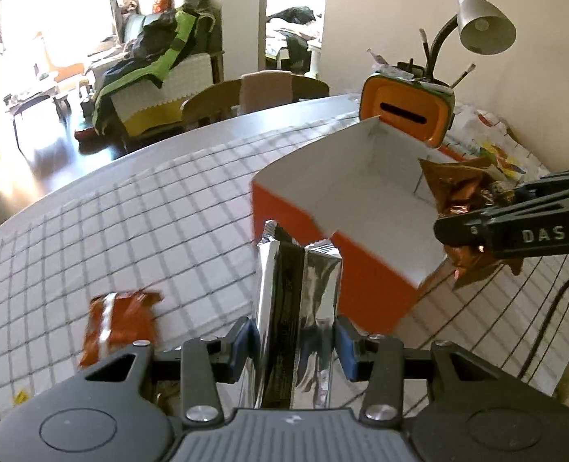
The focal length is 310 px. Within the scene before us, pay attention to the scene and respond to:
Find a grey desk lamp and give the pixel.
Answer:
(483, 20)

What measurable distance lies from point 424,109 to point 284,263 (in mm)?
539

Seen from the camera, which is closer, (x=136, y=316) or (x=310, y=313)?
(x=310, y=313)

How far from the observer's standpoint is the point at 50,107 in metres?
2.600

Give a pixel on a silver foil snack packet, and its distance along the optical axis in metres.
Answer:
(296, 301), 0.140 metres

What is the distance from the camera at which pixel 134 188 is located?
19.46 inches

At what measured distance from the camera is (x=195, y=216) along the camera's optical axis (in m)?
0.446

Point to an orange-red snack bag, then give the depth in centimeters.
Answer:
[118,322], 28.5 centimeters

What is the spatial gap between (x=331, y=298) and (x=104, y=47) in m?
4.745

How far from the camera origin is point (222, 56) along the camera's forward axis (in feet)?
6.261

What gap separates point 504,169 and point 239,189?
59.8 centimetres

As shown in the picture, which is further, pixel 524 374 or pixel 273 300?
pixel 524 374

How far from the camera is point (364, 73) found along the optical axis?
1091mm

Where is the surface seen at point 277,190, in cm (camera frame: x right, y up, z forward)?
(-0.9, 5.1, 38.4)

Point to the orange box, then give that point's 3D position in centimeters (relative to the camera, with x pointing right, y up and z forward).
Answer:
(361,281), at (7.4, -4.8, 28.4)

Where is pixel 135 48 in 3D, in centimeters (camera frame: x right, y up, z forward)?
(-101.4, 126.3, 163.1)

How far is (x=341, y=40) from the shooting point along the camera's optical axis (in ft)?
3.585

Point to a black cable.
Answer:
(552, 309)

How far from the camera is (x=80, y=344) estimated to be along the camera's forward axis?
0.956ft

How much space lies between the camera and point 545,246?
9.5 cm

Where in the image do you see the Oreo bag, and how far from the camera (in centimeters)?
(455, 187), 17.3 centimeters

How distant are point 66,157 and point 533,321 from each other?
2953 mm

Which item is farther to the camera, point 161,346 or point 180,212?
point 180,212
